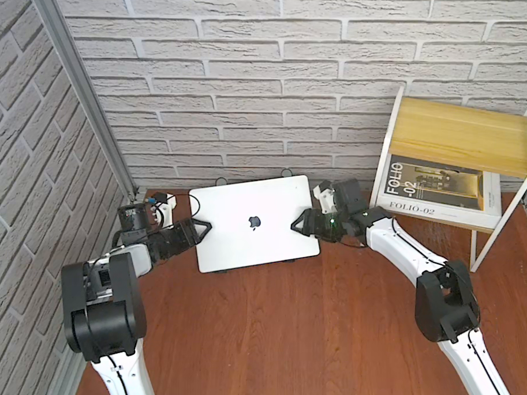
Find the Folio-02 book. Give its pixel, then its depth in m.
(411, 186), 0.966 m
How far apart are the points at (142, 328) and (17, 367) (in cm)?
38.6
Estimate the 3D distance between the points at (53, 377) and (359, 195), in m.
0.779
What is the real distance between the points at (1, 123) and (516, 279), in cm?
114.7
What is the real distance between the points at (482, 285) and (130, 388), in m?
0.818
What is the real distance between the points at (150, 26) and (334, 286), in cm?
71.3
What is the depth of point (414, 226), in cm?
115.0
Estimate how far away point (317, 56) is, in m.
0.947
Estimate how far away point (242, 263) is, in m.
1.064
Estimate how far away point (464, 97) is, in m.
1.031
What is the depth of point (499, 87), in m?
1.011
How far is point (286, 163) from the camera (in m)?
1.193
